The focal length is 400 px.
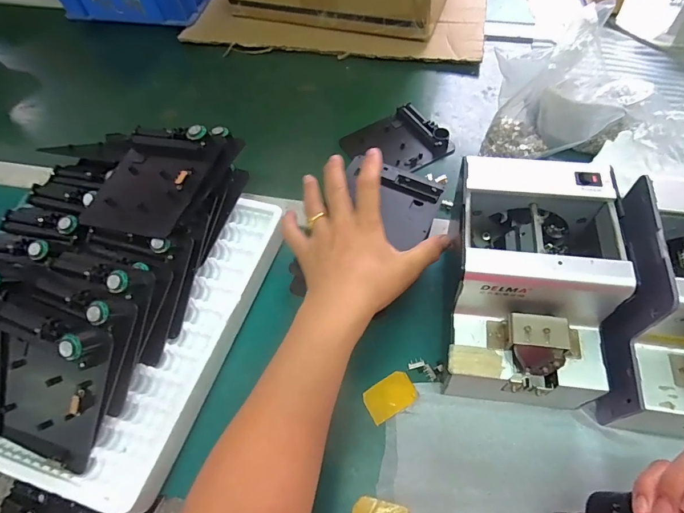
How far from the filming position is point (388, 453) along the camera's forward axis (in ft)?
1.184

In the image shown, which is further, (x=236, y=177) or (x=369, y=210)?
(x=236, y=177)

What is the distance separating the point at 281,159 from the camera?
0.583 meters

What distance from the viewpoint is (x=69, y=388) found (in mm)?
370

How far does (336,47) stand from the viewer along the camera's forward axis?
0.685 m

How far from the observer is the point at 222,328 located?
414 millimetres

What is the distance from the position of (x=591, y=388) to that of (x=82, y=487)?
0.431 m

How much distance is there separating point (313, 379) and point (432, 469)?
0.505ft

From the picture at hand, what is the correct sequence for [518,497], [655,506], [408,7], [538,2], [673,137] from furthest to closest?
[538,2] → [408,7] → [673,137] → [518,497] → [655,506]

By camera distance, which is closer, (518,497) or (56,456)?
(518,497)

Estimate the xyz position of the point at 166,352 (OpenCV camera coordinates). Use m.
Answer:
(-0.173, 0.096, 0.417)

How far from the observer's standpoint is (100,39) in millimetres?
785

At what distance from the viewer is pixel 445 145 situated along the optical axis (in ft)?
1.816

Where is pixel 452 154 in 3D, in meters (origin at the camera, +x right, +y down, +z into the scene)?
(0.158, -0.145, 0.552)

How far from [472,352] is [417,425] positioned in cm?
9.8

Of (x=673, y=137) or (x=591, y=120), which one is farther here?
(x=591, y=120)

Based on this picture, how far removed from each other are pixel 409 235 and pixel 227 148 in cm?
22.3

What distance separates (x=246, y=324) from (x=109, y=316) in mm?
132

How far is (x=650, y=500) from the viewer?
21.5 cm

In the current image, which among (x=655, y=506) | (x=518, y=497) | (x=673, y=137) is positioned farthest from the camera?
(x=673, y=137)

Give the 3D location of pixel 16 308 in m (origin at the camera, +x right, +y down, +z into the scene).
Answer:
(-0.277, 0.045, 0.371)

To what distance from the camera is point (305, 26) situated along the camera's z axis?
2.312 ft
